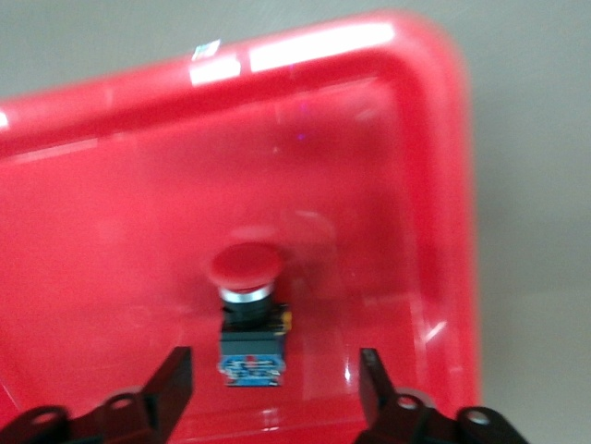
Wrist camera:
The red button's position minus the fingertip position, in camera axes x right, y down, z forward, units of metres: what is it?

(-0.017, -0.040, 0.039)

